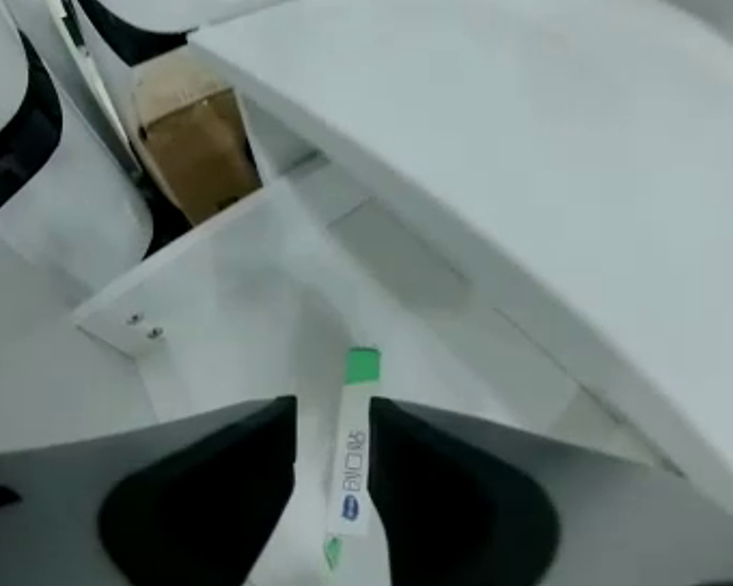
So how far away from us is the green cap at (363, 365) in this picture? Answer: Depth: 0.260 metres.
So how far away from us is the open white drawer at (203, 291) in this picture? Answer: Depth: 0.264 metres.
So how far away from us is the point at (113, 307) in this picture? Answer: Depth: 0.210 metres.
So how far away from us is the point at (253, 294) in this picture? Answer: Depth: 0.286 metres.
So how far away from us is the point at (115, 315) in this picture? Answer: Depth: 0.217 metres.
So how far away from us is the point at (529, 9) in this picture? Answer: Depth: 0.171 metres.
